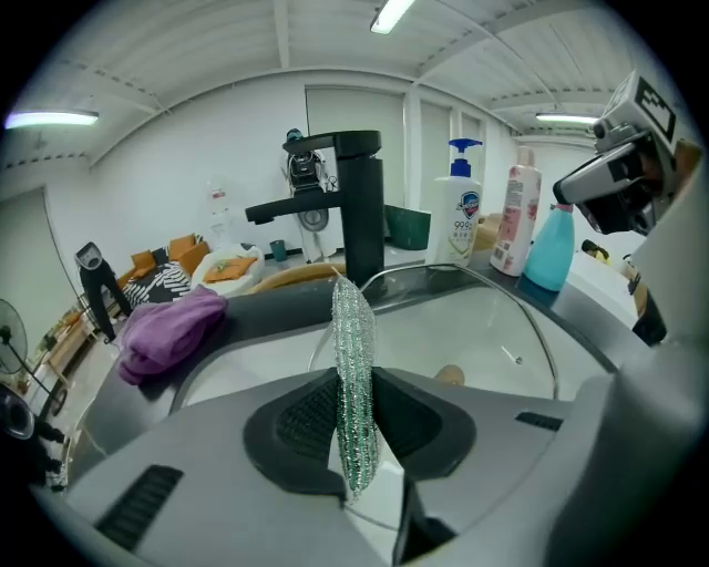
Estimate the true distance between the black faucet at (360, 210) and the point at (393, 179). [cm]
Answer: about 291.5 cm
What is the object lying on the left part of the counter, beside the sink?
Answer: A crumpled purple cloth
Say whether the point at (293, 236) sits closer to the lens than the black faucet at (360, 210) does.
Answer: no
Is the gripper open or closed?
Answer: The gripper is closed around an object.
Give me the depth of the point at (377, 387). [cm]
Answer: about 9.2 cm
Guess how far the point at (413, 175) is from the lens. [cm]
Answer: about 239.5 cm
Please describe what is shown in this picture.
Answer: A fisheye view shows a gripper holding a shiny green and silver scrubbing pad over a sink with a clear, rimmed glass item in it, with a black faucet, several bottles and a purple cloth around it in a white-walled room.
